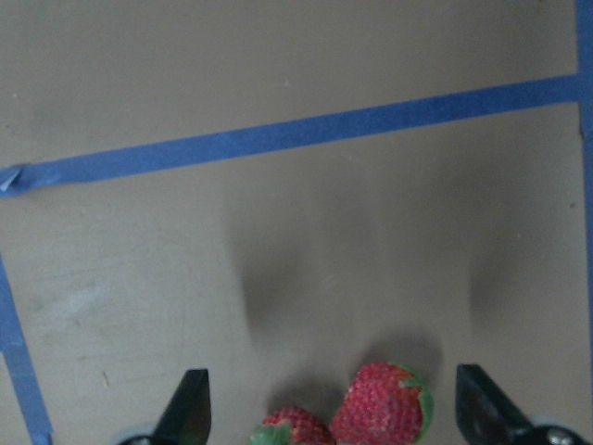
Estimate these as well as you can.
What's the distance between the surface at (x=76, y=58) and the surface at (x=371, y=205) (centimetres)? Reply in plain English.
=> Measured in 3D, the distance from the surface at (x=76, y=58) to the surface at (x=371, y=205) is 12.0 centimetres.
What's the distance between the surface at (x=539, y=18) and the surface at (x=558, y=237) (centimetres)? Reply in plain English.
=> Measured in 3D, the distance from the surface at (x=539, y=18) to the surface at (x=558, y=237) is 8.5 centimetres.
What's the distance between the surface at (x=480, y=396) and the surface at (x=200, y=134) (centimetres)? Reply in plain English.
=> Measured in 3D, the distance from the surface at (x=480, y=396) to the surface at (x=200, y=134) is 12.8 centimetres.
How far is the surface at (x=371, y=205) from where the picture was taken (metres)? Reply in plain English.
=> Relative to the camera, the surface at (x=371, y=205) sits at a depth of 0.168 metres.
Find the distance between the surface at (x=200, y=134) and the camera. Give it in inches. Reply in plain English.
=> The surface at (x=200, y=134) has a depth from the camera of 6.3 inches.
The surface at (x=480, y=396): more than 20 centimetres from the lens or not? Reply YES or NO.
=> NO.
